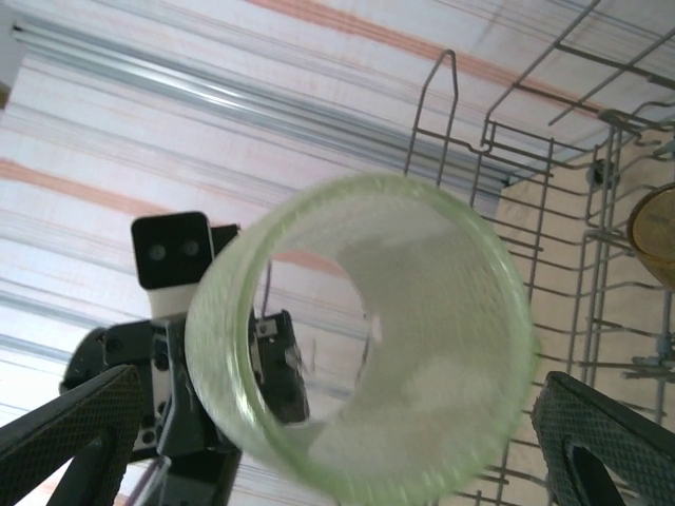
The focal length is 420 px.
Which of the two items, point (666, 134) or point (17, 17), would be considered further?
point (17, 17)

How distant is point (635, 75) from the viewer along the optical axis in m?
0.41

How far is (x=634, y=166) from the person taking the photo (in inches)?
17.35

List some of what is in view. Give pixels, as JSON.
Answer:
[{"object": "green cup", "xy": [359, 348]}]

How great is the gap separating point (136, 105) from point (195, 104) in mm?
109

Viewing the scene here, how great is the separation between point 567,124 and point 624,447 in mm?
611

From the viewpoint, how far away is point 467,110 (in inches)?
24.41

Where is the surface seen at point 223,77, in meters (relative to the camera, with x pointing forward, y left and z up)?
(0.740, 0.200, 0.309)

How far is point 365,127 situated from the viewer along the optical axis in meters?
0.78

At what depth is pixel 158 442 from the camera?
7.62 inches

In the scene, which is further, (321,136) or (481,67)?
(321,136)

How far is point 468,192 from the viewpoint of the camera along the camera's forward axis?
81.6 centimetres

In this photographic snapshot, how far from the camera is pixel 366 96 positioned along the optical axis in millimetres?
671

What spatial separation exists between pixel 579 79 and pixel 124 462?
552mm

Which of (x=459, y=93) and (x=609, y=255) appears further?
(x=459, y=93)

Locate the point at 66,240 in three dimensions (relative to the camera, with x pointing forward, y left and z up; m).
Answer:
(0.753, 0.490, 0.017)

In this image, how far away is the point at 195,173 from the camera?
2.567 feet

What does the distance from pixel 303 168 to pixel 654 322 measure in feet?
1.96
